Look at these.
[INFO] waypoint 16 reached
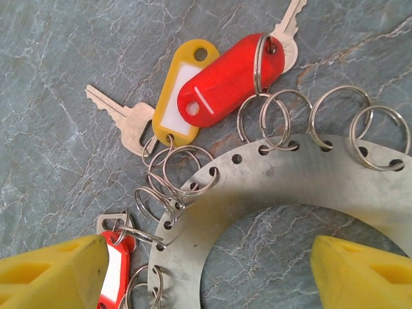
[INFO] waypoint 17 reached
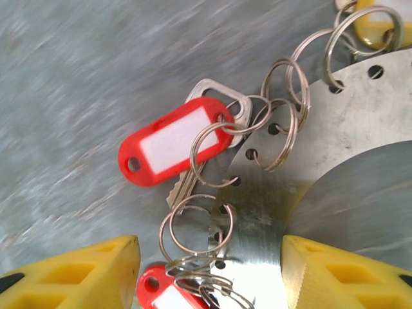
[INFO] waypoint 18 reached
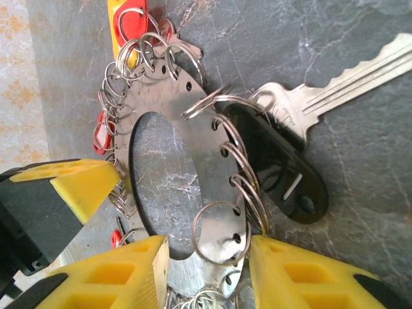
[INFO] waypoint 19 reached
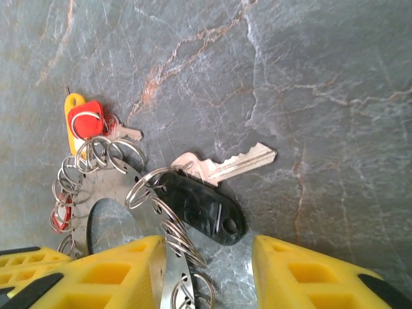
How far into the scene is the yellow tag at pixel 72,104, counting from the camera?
~0.182m
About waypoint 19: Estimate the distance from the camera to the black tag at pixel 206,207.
~0.104m
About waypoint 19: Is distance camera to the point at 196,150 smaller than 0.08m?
No
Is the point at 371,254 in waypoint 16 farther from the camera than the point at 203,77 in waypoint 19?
No
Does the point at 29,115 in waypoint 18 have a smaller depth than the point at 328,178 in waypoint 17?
No
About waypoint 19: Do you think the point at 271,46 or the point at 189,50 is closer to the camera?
The point at 271,46
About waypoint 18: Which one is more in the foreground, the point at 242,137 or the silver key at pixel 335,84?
The silver key at pixel 335,84
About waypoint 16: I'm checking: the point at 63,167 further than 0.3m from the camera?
No
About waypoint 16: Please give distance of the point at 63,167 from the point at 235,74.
~0.110m
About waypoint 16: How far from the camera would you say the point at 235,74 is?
~0.101m
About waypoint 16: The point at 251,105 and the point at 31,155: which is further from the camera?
The point at 31,155
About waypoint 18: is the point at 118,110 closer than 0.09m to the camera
No
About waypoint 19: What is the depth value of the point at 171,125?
~0.121m
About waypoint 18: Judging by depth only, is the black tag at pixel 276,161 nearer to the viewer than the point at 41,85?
Yes
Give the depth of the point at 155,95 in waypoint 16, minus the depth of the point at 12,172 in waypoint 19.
-0.226m
